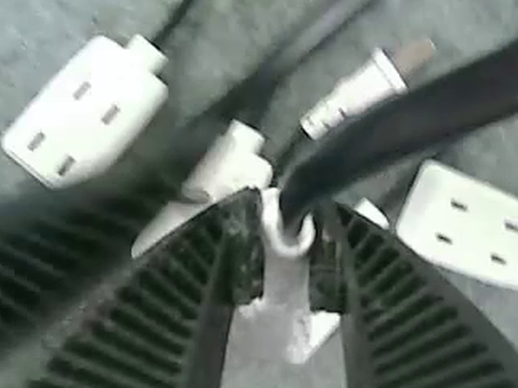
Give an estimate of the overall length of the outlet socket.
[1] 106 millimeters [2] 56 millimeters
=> 2
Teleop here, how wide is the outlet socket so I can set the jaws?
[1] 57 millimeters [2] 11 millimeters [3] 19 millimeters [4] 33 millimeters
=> 4
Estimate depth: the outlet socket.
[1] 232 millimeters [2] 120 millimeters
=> 1
